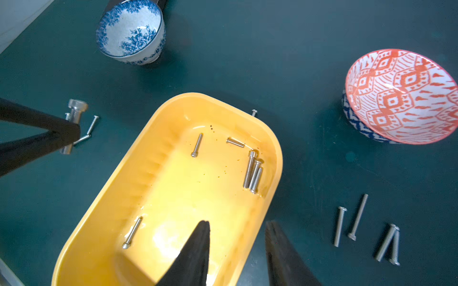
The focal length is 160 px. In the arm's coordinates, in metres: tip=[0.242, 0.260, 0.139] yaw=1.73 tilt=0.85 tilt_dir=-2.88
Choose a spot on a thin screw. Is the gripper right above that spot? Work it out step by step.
Thin screw: pixel (342, 210)
Going straight down, the gripper lands at: (243, 219)
Offset right in the picture ≈ 0.125 m
Offset up in the picture ≈ 0.011 m
Picture right, in the arm's axes = (cos(yaw), sin(yaw)) = (cos(1.73), sin(1.73)) = (-0.159, 0.987)
Picture up, in the arm's axes = (-sin(yaw), cos(yaw)) = (-0.987, -0.159)
Move = offset right * picture right + offset up * picture up = 0.125 * (-0.159, 0.987) + 0.011 * (-0.987, -0.159) = (-0.031, 0.122) m
Goal = tip + move = (0.242, 0.260) + (-0.031, 0.122) = (0.211, 0.382) m
Distance to move = sqrt((-0.031)^2 + 0.122^2) = 0.126 m
Lined up (within 0.02 m)? 0.126 >= 0.02, so no
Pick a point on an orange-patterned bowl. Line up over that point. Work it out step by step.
Orange-patterned bowl: pixel (401, 90)
Going straight down, the gripper lands at: (243, 219)
Offset right in the picture ≈ 0.220 m
Offset up in the picture ≈ 0.155 m
Picture right, in the arm's axes = (cos(yaw), sin(yaw)) = (cos(1.73), sin(1.73)) = (-0.159, 0.987)
Picture up, in the arm's axes = (-sin(yaw), cos(yaw)) = (-0.987, -0.159)
Move = offset right * picture right + offset up * picture up = 0.220 * (-0.159, 0.987) + 0.155 * (-0.987, -0.159) = (-0.188, 0.192) m
Goal = tip + move = (0.242, 0.260) + (-0.188, 0.192) = (0.054, 0.452) m
Distance to move = sqrt((-0.188)^2 + 0.192^2) = 0.269 m
Lined up before moving (within 0.02 m)? 0.269 >= 0.02, so no
